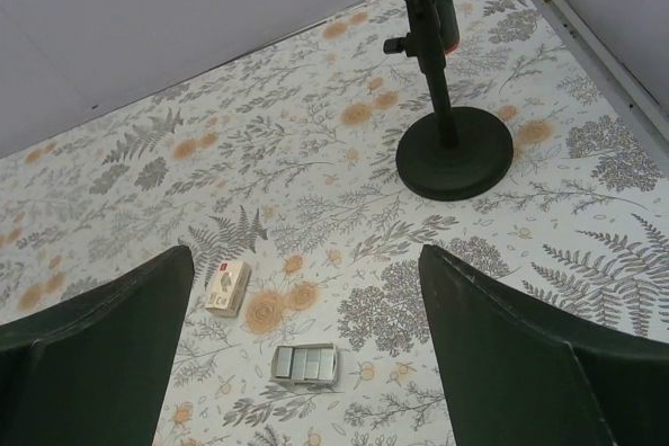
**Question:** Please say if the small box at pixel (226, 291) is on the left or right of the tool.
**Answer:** left

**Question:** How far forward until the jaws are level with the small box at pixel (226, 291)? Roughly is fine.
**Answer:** 13 cm

